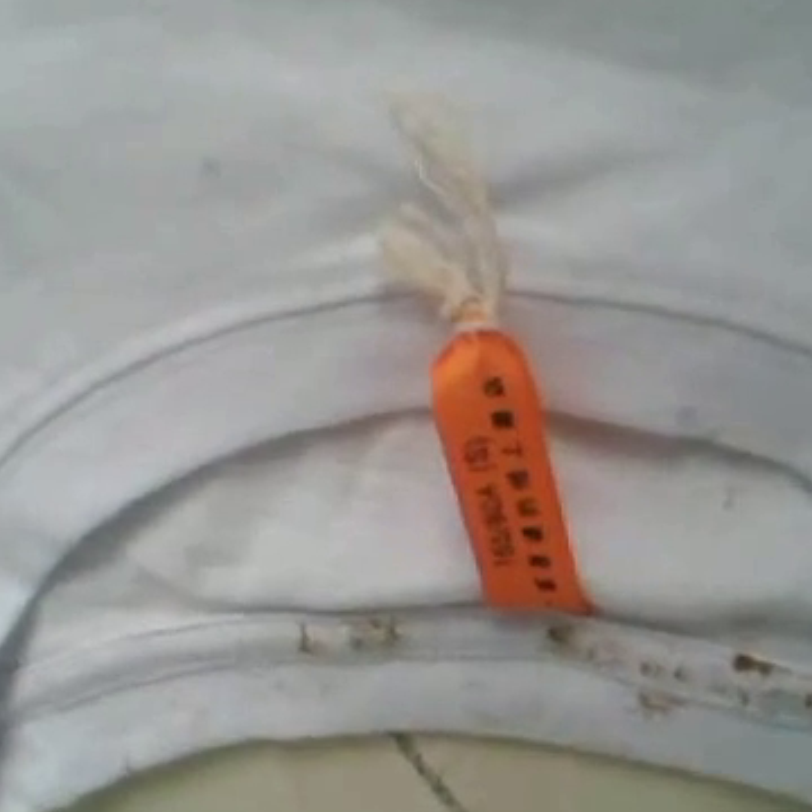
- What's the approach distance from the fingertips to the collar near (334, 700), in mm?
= 49
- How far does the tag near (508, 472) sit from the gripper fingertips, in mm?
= 36
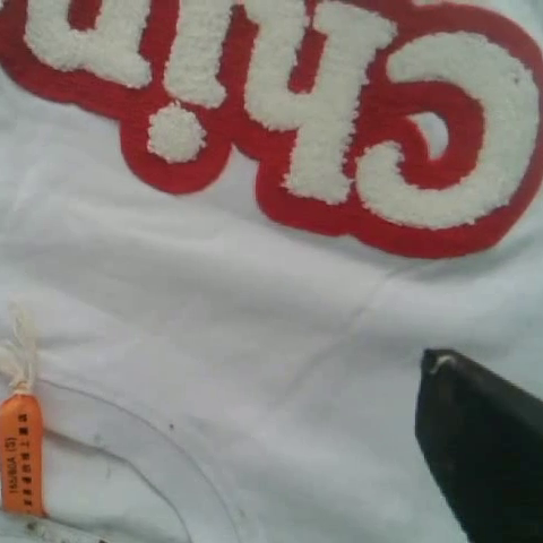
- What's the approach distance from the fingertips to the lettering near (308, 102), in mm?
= 93
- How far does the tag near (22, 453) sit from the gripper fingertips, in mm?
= 93
